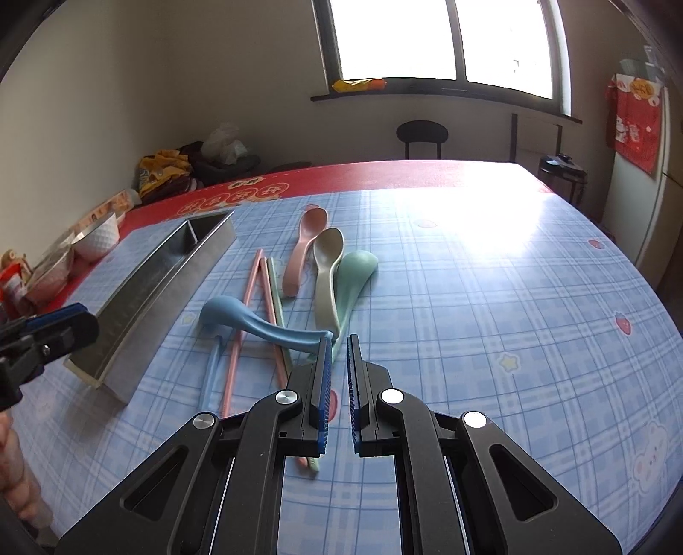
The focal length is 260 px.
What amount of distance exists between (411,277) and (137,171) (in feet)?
4.169

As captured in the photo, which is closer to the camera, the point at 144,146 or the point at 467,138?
the point at 144,146

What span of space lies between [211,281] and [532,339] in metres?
0.324

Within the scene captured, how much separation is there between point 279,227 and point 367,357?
246mm

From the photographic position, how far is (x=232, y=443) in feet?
0.208

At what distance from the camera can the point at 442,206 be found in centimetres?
34.9

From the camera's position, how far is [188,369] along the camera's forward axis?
187 mm

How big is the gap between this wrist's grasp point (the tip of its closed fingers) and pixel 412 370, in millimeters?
65

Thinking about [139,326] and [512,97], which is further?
[512,97]

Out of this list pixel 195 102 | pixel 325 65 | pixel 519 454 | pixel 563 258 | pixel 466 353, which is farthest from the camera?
pixel 195 102

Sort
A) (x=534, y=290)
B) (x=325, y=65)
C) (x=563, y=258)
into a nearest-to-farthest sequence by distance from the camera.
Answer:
(x=534, y=290) < (x=563, y=258) < (x=325, y=65)

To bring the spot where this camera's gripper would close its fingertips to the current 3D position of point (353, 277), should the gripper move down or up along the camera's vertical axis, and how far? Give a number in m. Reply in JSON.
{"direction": "up", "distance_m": 0.042}

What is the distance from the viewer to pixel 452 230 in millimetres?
296

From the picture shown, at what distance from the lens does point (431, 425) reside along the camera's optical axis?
0.064 meters

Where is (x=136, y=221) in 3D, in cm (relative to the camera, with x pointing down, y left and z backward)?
(-17.6, 57.2, -57.8)

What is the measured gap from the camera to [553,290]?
193 mm

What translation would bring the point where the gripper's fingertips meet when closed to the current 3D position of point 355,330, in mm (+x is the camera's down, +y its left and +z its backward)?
(-1, -13, -71)

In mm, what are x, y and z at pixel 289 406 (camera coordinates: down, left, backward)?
(38, 15, -74)

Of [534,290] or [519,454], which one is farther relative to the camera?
[534,290]

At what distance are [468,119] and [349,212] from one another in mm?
1160

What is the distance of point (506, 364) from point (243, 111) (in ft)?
4.793

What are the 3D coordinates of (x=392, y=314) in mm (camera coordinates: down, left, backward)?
(25, -45, -208)

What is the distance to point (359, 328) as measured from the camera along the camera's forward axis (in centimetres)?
20.1

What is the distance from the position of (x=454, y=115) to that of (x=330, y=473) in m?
1.421

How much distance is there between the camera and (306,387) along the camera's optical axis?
3.42 inches

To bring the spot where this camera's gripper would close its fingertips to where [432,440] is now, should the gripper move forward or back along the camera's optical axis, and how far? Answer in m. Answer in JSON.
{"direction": "back", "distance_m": 0.071}

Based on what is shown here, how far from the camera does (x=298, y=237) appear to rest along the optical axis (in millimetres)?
329
